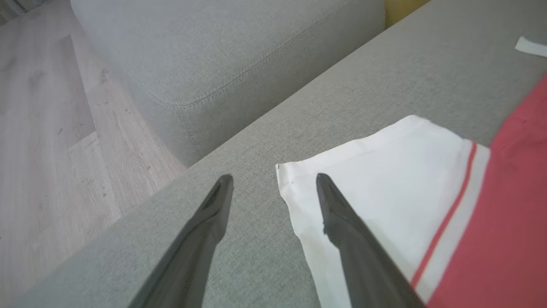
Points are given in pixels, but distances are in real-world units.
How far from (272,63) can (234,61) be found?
6.5 cm

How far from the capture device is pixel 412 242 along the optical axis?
0.134 meters

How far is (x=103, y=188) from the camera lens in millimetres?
683

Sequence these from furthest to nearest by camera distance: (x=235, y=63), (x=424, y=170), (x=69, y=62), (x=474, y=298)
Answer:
(x=69, y=62)
(x=235, y=63)
(x=424, y=170)
(x=474, y=298)

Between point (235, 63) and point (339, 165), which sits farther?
point (235, 63)

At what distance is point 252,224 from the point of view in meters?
0.166

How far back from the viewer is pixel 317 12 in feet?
1.256

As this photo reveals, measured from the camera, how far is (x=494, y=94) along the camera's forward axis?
0.610 feet

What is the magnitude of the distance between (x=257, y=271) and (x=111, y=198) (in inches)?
28.52

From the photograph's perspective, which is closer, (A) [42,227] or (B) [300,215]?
(B) [300,215]

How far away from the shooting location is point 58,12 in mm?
1714

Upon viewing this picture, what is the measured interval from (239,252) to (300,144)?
10.9cm

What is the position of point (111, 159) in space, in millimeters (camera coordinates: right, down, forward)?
(-586, -14, 740)

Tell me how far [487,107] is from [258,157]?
215mm

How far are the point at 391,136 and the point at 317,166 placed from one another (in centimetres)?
7.0

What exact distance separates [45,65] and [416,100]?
1.956 meters

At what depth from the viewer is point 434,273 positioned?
12.5cm

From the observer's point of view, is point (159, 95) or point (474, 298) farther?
point (159, 95)

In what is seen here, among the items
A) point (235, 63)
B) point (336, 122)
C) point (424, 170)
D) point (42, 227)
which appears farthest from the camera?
point (42, 227)

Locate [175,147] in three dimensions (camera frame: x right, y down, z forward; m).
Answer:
(-0.179, -0.029, 0.382)

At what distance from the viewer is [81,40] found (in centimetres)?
129.6

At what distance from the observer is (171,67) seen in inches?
13.57

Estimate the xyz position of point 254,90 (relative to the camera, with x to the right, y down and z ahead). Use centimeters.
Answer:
(-3.2, -12.3, 35.2)
